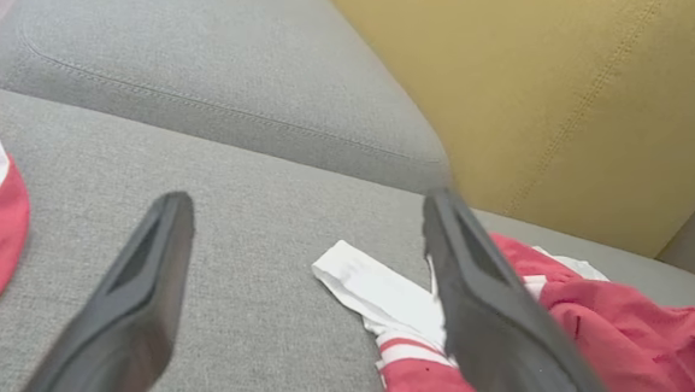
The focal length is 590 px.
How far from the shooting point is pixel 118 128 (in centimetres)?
41.6

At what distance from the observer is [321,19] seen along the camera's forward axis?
97.6cm

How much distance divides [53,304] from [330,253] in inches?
6.16

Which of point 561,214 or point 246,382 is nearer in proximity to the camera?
point 246,382

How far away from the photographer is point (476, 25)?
2.840 feet

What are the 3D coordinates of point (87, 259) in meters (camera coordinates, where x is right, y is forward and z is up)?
(-0.126, 0.279, -0.031)

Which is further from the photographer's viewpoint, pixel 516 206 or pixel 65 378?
pixel 516 206

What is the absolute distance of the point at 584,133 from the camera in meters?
0.709

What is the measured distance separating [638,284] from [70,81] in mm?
573

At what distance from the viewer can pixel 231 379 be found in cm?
26.1

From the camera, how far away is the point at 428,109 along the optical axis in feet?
3.039

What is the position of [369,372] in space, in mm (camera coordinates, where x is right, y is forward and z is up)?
(10, 300, -87)

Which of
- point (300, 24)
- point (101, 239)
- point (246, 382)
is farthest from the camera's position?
point (300, 24)

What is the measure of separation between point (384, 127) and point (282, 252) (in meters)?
0.402

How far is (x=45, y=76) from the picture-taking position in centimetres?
53.6

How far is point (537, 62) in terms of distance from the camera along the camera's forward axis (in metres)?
0.741

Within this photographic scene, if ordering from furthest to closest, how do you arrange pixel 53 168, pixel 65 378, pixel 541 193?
pixel 541 193, pixel 53 168, pixel 65 378

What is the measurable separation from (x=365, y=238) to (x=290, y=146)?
0.260m

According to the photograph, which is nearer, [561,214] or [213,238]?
[213,238]

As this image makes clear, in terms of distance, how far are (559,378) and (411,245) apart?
0.362 metres

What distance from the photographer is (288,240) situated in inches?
14.37

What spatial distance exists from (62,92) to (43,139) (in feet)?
0.695

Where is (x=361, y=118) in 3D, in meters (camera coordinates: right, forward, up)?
(0.017, 0.710, 0.094)
